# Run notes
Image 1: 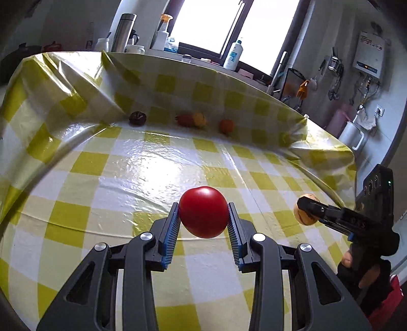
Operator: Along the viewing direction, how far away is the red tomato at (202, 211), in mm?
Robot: 100 millimeters
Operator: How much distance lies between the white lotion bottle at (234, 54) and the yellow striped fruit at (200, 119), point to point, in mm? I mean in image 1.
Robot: 820 millimeters
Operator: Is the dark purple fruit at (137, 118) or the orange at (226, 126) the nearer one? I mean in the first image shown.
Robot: The dark purple fruit
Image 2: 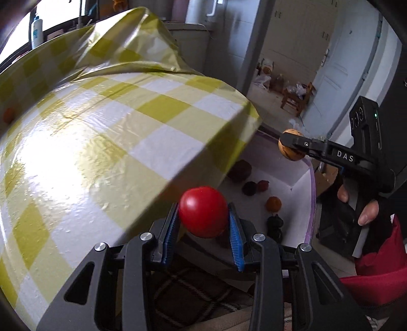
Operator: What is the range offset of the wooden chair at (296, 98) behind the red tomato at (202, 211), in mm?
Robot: 1644 millimeters
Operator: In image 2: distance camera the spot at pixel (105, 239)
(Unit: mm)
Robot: 88 millimeters
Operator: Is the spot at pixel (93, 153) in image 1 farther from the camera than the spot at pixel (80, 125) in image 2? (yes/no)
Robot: Yes
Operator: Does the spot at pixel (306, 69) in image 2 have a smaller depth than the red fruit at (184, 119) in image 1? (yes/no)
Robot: No
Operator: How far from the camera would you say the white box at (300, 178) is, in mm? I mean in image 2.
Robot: 388 millimeters
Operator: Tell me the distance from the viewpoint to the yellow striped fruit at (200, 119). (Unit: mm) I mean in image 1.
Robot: 421 millimeters
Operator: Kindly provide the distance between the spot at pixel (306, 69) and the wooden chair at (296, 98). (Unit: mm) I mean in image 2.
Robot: 819 millimeters
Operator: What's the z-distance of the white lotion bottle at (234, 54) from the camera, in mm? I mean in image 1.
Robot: 864 millimeters
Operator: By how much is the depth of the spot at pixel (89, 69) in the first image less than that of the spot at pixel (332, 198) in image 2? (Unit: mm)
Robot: 686 millimeters
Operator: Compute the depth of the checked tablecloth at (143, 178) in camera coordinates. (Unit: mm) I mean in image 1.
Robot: 222 millimeters
